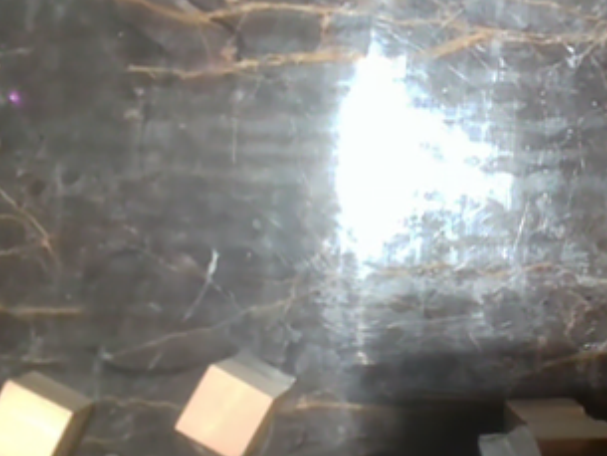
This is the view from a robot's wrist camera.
Prompt: How far does the camera sit from the spot at pixel (504, 126) (centimeters)?
Response: From the look of it, the spot at pixel (504, 126) is 25.7 centimetres from the camera.

Prompt: What distance separates the spot at pixel (412, 0) from the camera (centimeters)?
Response: Looking through the camera, the spot at pixel (412, 0) is about 26.2 centimetres away.

Prompt: Estimate the true distance between the spot at pixel (347, 251) and the spot at pixel (490, 44). Give it in centimeters.
Response: Straight-line distance, the spot at pixel (347, 251) to the spot at pixel (490, 44): 7.3 centimetres.

Prompt: How far back from the lens is the spot at pixel (347, 251) (centimeters)?
Response: From the lens, the spot at pixel (347, 251) is about 26.1 centimetres away.

Prompt: At what distance from the camera does the spot at pixel (219, 6) appear (centimeters)?
Response: The spot at pixel (219, 6) appears at a camera distance of 26.8 centimetres.

Prompt: From the camera, how far is the spot at pixel (570, 275) (centimeters)?
Response: The camera is separated from the spot at pixel (570, 275) by 25.3 centimetres.

